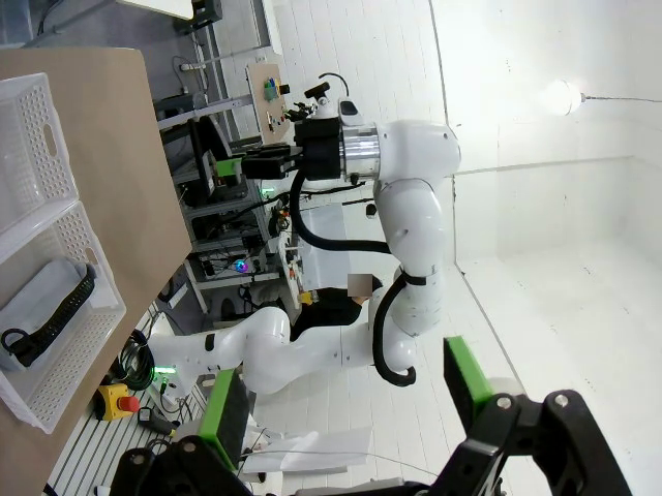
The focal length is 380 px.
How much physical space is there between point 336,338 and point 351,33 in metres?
3.216

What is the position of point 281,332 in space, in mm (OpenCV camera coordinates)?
(-109, 193, 931)

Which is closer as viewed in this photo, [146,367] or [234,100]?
[146,367]

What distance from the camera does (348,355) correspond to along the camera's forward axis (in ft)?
2.792

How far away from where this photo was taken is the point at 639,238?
3251 mm

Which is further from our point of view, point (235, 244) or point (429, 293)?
point (235, 244)

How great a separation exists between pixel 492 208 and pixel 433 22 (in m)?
2.022

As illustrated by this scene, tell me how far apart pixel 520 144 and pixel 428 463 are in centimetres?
313.3

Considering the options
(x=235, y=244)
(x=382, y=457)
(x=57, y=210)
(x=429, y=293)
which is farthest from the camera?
(x=235, y=244)

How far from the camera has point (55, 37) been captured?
130.4 centimetres

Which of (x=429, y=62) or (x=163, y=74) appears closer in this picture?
(x=163, y=74)

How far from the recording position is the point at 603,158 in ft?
10.874

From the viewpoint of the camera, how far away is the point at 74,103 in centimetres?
57.1

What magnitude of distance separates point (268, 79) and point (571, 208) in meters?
3.501

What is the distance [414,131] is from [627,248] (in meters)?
4.424

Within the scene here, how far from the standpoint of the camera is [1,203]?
41.1cm

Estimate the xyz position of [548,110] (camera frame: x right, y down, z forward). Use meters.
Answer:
(2.319, -1.512, 3.203)

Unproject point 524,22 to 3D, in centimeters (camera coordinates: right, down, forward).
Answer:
(198.6, -232.1, 283.1)

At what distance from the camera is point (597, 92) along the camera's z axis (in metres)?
3.006

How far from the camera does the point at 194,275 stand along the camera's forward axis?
2.637 metres

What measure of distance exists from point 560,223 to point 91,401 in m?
4.476

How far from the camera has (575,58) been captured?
113.83 inches

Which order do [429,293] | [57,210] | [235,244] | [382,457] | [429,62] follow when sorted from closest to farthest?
[57,210], [429,293], [382,457], [235,244], [429,62]
